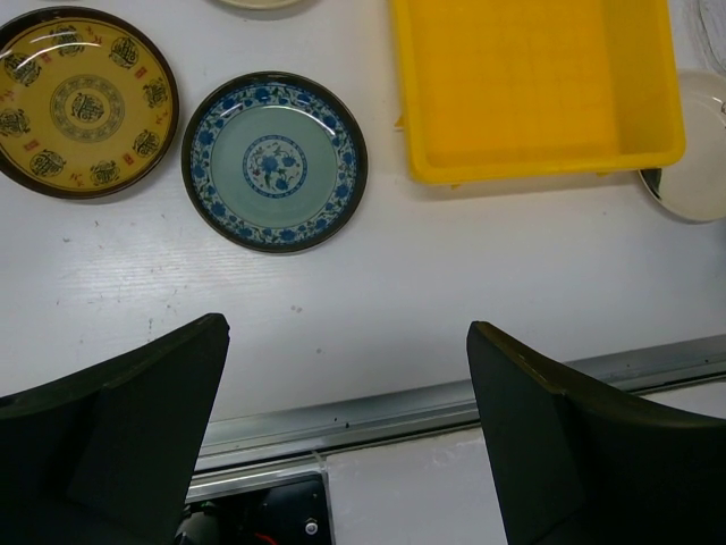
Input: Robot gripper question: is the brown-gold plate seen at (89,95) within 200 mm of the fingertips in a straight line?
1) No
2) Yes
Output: 1) No
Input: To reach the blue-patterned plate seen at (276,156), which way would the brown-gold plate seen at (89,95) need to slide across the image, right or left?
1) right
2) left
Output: 1) right
